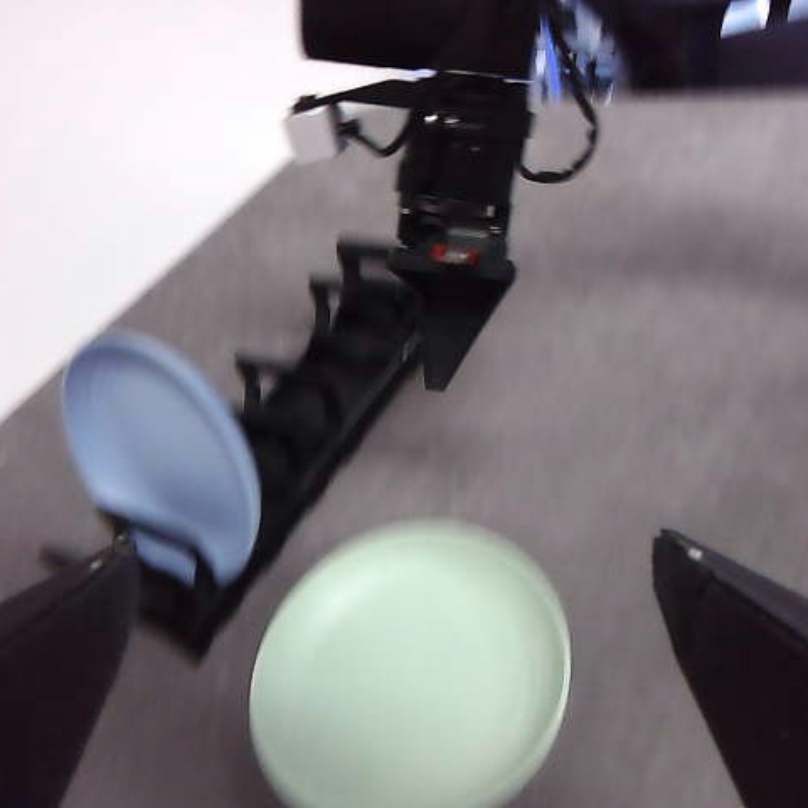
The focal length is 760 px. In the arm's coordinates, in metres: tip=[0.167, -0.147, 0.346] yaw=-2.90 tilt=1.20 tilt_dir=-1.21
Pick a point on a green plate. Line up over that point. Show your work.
Green plate: at (409, 682)
Going straight down, the gripper lands: below the picture
Gap right in the picture ≈ -0.094 m
Gap up in the picture ≈ 0.156 m
Picture right, in the arm's axes = (cos(yaw), sin(yaw)) = (cos(-2.90), sin(-2.90)) = (-0.971, -0.239)
Picture up, in the arm's axes = (-sin(yaw), cos(yaw)) = (0.239, -0.971)
Move = gap right * picture right + gap up * picture up = -0.094 * (-0.971, -0.239) + 0.156 * (0.239, -0.971) = (0.129, -0.129) m
Target = tip + move = (0.167, -0.147) + (0.129, -0.129) = (0.296, -0.276) m
Distance to move = sqrt(0.129^2 + (-0.129)^2) = 0.182 m
Already lined up (within 0.02 m)? 0.182 >= 0.02, so no
